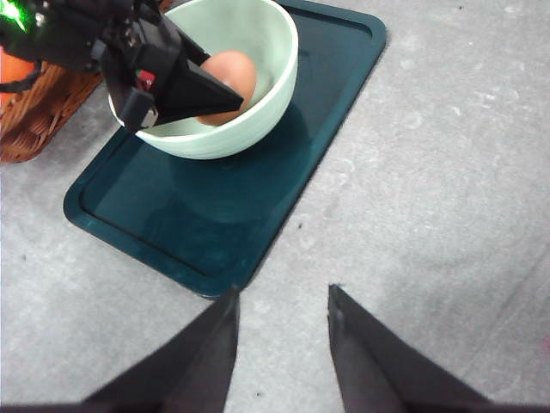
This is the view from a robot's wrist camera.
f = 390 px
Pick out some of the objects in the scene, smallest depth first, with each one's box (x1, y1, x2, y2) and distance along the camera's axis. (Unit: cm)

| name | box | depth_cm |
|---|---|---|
| dark green tray | [64, 0, 386, 297] | 27.2 |
| light green bowl | [137, 0, 298, 159] | 28.7 |
| brown wicker basket | [0, 63, 102, 162] | 29.9 |

